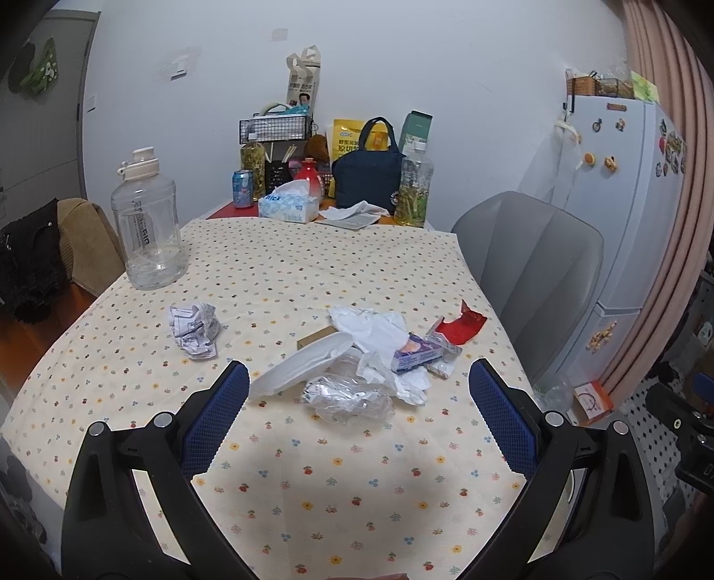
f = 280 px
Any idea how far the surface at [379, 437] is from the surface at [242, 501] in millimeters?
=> That's roughly 132 millimeters.
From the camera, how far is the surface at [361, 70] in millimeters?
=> Estimated at 829 millimeters.
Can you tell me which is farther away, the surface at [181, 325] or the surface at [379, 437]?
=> The surface at [181, 325], it's more distant.
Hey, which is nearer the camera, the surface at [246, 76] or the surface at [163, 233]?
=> The surface at [163, 233] is in front.
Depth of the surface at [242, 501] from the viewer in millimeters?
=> Somewhere near 148 millimeters.
